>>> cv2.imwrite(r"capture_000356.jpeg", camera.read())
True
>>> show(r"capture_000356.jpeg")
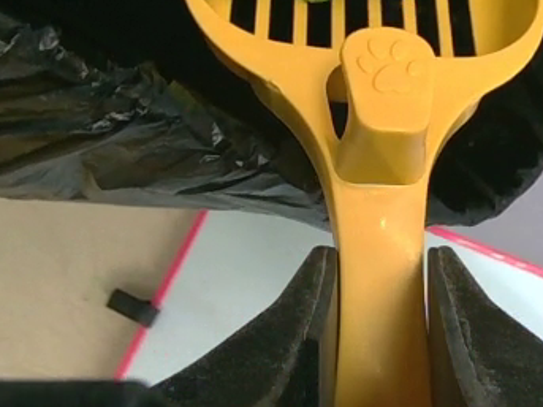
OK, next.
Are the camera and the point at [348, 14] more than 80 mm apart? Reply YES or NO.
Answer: YES
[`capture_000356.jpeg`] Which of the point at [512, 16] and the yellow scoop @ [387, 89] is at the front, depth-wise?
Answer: the yellow scoop @ [387, 89]
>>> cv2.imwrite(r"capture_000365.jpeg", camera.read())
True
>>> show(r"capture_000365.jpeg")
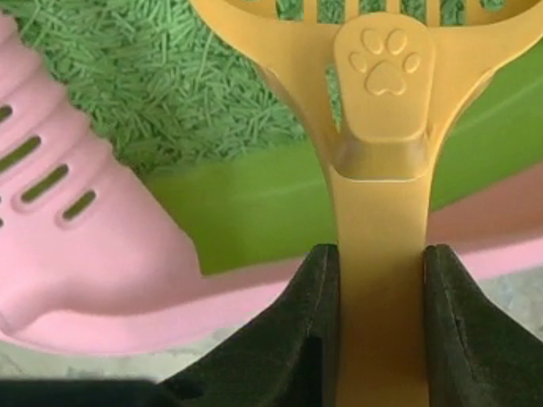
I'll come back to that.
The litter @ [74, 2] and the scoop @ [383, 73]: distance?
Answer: 169 mm
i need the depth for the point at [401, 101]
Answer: 126 mm
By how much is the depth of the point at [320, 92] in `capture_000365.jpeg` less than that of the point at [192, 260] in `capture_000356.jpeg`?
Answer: 313 mm
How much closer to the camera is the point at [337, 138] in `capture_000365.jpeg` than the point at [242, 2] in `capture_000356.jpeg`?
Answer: 46 mm
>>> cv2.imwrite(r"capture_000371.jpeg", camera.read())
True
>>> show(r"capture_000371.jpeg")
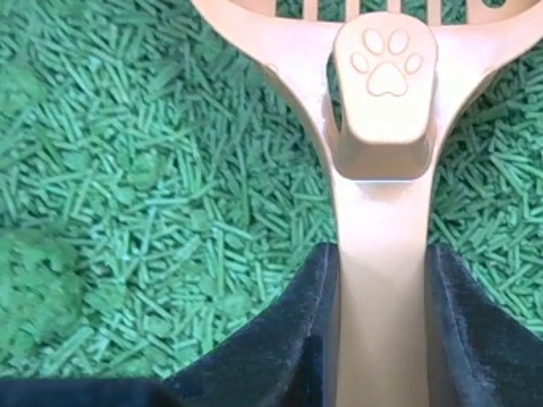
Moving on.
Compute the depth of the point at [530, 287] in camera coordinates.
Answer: 193 mm
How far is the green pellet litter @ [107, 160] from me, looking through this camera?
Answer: 200 mm
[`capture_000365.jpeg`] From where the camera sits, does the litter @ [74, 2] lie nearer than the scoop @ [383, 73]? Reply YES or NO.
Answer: NO
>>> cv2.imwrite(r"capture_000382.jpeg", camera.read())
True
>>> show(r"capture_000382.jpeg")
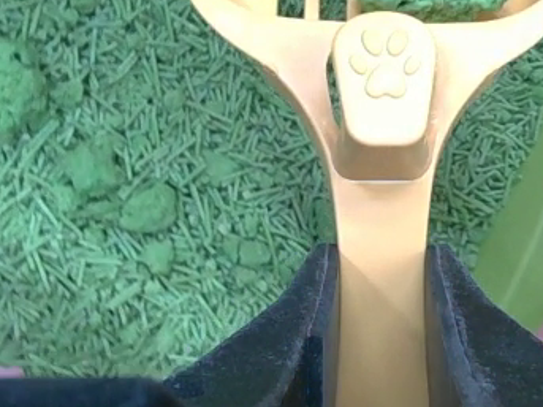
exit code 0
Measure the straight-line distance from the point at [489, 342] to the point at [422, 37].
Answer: 63 mm
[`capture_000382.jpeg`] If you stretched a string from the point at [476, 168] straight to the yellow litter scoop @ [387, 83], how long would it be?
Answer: 150 mm
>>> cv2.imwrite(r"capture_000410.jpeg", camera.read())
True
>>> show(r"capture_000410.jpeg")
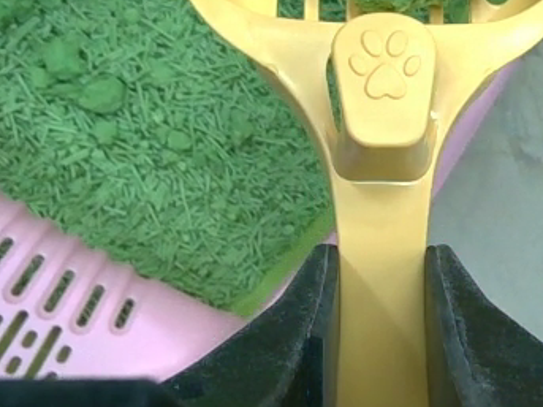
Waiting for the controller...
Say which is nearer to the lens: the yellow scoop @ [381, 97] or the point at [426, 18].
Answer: the yellow scoop @ [381, 97]
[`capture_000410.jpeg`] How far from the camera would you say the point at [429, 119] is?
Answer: 126 mm
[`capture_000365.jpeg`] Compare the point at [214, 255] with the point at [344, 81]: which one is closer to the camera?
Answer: the point at [344, 81]
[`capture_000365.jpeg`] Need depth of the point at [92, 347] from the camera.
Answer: 237 mm
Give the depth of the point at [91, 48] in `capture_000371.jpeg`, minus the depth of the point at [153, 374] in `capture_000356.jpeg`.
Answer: -241 mm
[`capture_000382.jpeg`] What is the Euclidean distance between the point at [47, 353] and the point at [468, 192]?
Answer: 160 mm
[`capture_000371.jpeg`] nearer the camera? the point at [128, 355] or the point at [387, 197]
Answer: the point at [387, 197]
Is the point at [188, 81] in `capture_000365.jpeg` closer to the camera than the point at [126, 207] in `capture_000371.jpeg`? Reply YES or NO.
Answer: NO
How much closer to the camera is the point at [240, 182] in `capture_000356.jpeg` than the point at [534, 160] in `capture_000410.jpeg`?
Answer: 244 mm
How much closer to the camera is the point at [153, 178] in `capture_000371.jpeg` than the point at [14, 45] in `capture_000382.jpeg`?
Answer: 39 mm
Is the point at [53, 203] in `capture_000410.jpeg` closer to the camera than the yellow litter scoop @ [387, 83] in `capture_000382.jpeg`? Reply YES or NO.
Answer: NO
